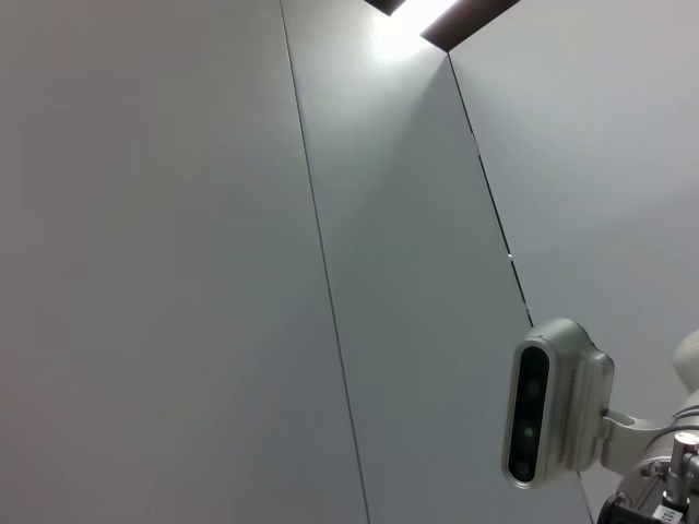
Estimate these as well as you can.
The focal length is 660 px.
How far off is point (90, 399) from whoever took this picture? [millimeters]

472 mm

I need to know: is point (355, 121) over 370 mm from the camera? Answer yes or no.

yes

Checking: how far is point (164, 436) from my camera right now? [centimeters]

49.9 cm

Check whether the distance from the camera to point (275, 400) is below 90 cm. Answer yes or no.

yes

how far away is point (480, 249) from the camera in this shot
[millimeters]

1001 mm

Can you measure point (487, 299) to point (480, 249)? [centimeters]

9.0 cm

